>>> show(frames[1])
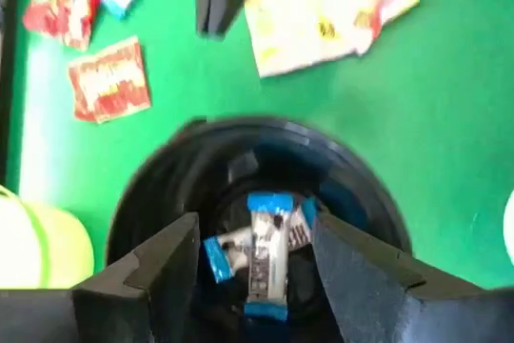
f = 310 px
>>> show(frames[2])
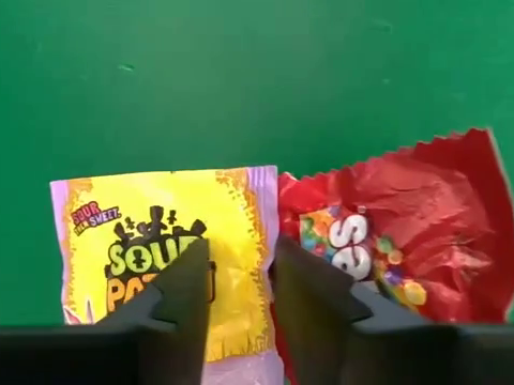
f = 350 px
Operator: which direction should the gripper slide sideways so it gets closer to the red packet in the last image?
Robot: right
